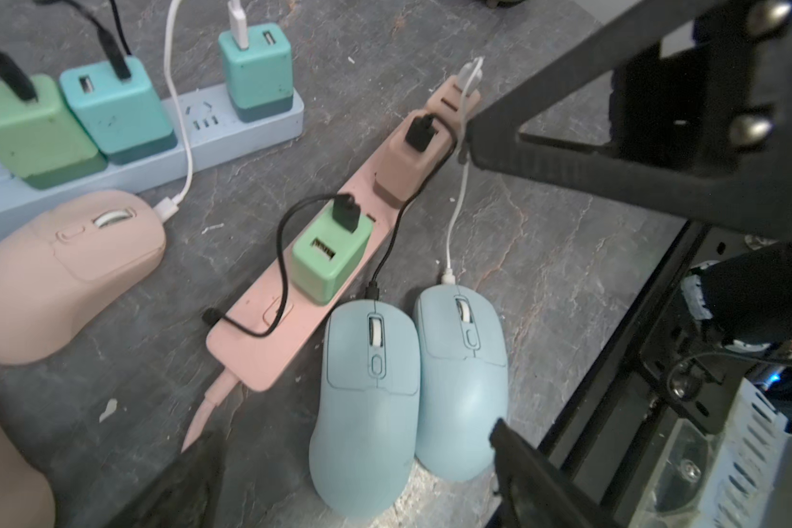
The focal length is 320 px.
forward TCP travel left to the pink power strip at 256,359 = 0.07 m
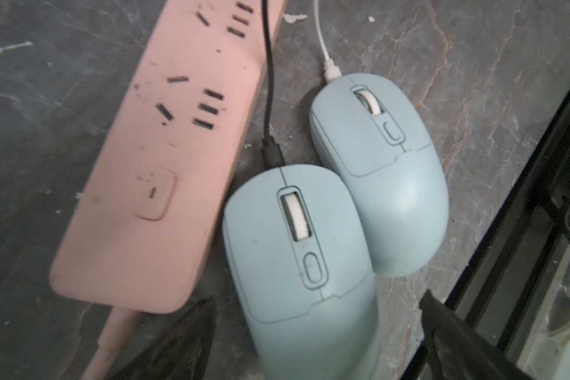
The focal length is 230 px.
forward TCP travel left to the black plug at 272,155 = 0.04 m
